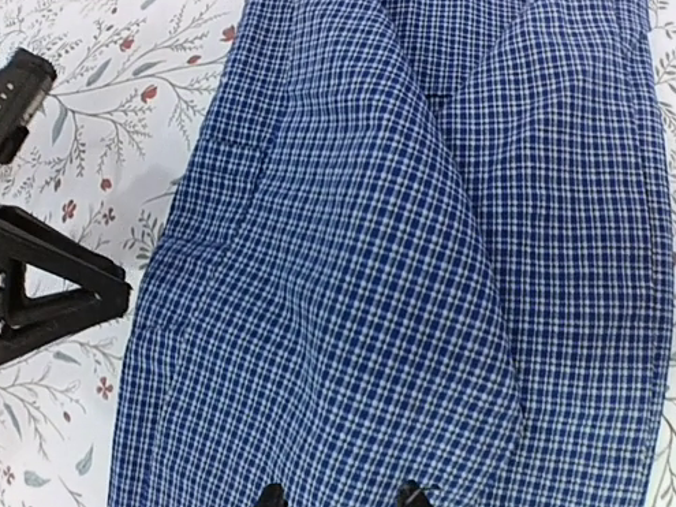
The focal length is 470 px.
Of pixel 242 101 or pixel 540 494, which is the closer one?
pixel 540 494

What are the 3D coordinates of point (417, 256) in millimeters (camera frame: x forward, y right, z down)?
(195, 33, 1)

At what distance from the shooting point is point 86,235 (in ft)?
0.961

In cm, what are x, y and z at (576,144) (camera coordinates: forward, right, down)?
(20.9, 12.0, -5.5)

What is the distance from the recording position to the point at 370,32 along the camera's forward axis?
226mm

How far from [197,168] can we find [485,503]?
0.763ft

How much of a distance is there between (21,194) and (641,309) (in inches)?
17.26

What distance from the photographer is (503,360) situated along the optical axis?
18.6cm

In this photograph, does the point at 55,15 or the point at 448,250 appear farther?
the point at 55,15

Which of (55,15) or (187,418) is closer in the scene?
(187,418)

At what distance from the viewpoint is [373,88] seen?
0.705 ft

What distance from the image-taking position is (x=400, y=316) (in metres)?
0.191

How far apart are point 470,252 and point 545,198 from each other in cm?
5.2

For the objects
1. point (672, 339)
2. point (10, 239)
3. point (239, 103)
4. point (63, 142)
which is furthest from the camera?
point (63, 142)

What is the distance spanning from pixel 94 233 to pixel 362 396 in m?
0.219

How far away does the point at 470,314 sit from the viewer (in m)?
0.190

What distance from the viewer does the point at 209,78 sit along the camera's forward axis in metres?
0.299

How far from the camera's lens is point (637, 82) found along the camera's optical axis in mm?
210

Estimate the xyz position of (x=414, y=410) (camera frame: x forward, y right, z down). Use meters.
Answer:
(0.185, 0.032, 0.065)

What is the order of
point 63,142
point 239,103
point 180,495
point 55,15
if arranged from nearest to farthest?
point 180,495
point 239,103
point 63,142
point 55,15

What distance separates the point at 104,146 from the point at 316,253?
0.206 m

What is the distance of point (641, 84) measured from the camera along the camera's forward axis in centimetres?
20.9

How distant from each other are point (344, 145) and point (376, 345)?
0.311ft
